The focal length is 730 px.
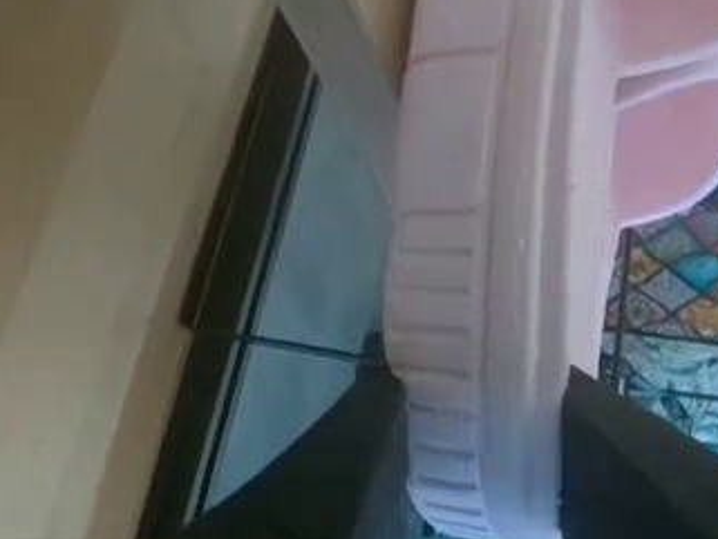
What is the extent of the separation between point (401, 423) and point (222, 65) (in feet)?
0.880

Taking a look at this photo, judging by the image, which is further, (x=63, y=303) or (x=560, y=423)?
(x=63, y=303)

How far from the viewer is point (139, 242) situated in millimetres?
285

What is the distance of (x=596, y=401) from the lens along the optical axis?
8.9cm

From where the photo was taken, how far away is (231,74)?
0.337m

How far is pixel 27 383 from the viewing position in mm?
239

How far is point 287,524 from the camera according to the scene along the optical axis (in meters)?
0.060

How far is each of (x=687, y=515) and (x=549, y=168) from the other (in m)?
0.045

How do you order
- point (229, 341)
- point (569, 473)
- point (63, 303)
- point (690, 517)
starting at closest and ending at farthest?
point (690, 517) < point (569, 473) < point (63, 303) < point (229, 341)

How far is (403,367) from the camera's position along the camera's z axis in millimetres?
98

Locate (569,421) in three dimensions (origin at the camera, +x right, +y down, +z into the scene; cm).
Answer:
(2.6, 1.9, 8.8)

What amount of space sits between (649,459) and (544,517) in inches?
1.09

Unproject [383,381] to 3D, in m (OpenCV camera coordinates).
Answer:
(0.003, 0.015, 0.095)

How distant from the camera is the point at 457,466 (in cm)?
9.8

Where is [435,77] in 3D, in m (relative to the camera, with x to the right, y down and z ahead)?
(0.010, -0.026, 0.097)

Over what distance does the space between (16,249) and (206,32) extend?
0.135 meters

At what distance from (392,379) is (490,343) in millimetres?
14

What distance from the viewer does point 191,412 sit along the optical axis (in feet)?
1.039

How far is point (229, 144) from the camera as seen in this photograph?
339mm

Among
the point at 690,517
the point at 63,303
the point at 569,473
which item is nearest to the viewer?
the point at 690,517

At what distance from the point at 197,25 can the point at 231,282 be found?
111 millimetres
